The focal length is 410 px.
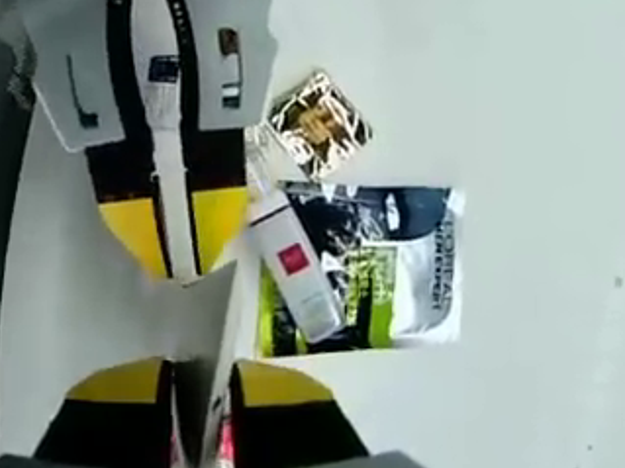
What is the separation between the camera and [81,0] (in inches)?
3.56

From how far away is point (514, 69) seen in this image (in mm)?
347

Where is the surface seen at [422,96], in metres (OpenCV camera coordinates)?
(0.092, -0.104, 0.311)

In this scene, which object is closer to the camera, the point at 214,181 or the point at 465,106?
the point at 214,181

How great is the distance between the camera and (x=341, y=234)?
0.919 ft

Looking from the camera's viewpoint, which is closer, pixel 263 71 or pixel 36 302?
pixel 263 71

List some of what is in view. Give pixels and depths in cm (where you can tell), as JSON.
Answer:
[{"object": "tube", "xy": [208, 347]}, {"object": "red label", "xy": [292, 261], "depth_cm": 24.1}, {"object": "gold-brown sachet", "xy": [322, 126], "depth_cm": 28.3}, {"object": "white table", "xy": [520, 102], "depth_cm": 34.5}]

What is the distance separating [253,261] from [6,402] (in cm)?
20.1

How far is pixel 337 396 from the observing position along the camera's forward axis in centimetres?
27.8

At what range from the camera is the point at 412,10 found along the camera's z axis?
0.317 m

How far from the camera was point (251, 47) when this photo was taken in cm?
11.4

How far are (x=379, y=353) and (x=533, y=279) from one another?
165 mm

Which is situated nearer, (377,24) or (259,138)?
(259,138)

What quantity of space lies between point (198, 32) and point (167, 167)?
0.523 ft

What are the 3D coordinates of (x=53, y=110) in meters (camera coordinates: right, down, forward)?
(-0.079, -0.038, 0.106)

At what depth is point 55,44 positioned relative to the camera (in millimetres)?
94

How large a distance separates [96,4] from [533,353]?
1.329 feet

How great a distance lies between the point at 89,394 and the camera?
3.14 inches
